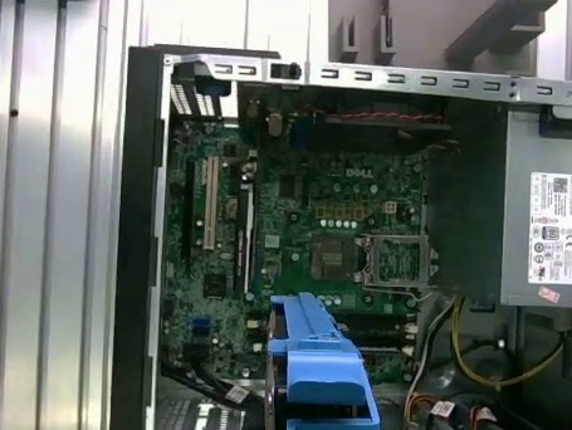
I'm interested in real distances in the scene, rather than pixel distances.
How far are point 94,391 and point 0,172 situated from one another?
0.229 meters

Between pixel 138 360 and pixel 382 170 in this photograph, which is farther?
pixel 382 170

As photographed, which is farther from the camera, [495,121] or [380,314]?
[380,314]

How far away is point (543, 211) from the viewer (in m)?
0.350

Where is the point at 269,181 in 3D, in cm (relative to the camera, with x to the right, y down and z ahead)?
(-1.6, -3.1, 47.8)

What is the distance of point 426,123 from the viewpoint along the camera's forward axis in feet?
1.135

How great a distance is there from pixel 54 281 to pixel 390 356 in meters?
0.331

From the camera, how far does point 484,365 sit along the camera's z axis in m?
0.491

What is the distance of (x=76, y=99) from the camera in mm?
486

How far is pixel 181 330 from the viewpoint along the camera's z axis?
0.459m

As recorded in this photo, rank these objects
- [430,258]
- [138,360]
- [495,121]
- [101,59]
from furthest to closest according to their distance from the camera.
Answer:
1. [101,59]
2. [430,258]
3. [495,121]
4. [138,360]

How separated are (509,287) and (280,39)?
1.054ft

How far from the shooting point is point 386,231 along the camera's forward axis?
0.483 m

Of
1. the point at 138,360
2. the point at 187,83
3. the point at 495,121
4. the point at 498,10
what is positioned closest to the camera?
the point at 138,360

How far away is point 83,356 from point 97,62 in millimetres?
286

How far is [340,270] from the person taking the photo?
475 millimetres

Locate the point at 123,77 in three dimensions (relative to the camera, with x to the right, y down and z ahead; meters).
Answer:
(-0.159, -0.134, 0.491)

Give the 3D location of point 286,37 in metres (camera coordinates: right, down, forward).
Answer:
(0.000, -0.178, 0.508)

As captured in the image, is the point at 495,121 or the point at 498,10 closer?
the point at 495,121

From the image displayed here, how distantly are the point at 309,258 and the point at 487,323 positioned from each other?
0.193 m

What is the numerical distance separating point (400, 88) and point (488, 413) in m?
0.290

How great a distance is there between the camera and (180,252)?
461 millimetres

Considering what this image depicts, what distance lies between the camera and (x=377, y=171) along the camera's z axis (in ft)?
1.599
